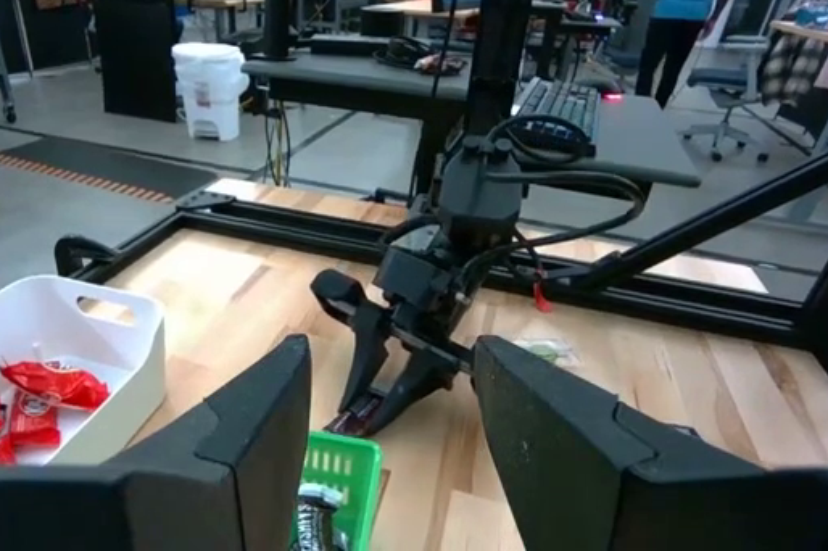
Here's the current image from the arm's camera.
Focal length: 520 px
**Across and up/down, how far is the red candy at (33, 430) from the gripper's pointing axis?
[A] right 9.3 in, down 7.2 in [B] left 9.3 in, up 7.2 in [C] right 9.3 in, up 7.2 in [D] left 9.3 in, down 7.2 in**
[D] left 9.3 in, down 7.2 in

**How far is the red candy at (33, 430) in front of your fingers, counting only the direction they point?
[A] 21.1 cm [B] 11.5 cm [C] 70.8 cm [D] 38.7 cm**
[A] 21.1 cm

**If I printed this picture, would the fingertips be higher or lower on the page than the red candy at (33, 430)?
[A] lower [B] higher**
[B] higher

